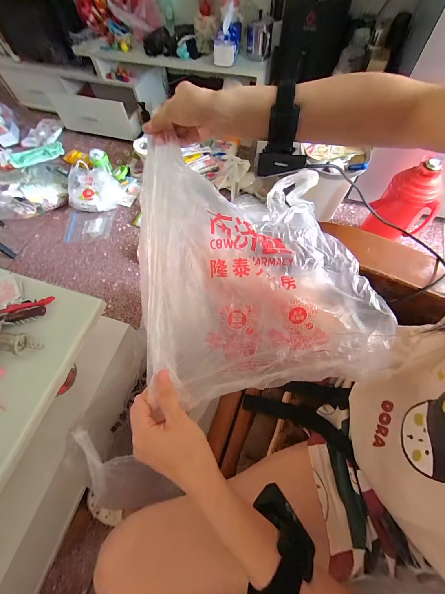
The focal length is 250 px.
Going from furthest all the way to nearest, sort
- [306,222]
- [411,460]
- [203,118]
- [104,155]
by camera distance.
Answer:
[104,155]
[306,222]
[203,118]
[411,460]

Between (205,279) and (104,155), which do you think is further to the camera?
(104,155)

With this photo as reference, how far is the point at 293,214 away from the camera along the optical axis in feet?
1.349

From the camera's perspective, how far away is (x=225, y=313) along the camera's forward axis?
0.335m

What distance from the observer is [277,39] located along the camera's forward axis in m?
1.309

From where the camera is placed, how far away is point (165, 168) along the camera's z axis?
355 mm

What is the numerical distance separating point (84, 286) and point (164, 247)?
92.1 centimetres

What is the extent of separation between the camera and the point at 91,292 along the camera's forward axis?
1075mm

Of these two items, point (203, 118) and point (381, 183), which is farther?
point (381, 183)

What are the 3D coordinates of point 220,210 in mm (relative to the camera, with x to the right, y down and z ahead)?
(-3, -128, 364)

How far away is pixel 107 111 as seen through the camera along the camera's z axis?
1492mm

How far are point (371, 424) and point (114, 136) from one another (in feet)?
6.700

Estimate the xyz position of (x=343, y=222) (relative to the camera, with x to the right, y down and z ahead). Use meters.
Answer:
(0.620, -0.382, 1.259)

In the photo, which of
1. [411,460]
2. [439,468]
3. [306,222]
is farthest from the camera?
[306,222]

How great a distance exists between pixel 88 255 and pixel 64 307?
32.23 inches

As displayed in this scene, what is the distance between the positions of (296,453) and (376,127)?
20.24 inches

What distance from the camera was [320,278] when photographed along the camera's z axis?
0.372m

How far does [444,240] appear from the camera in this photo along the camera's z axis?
1.186 meters

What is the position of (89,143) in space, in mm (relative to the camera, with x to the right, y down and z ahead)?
(-911, -1047, 1674)

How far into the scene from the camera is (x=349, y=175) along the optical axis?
0.947 m

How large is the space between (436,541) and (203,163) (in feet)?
4.830

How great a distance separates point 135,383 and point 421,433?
0.615 m

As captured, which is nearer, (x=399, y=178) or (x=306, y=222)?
(x=306, y=222)
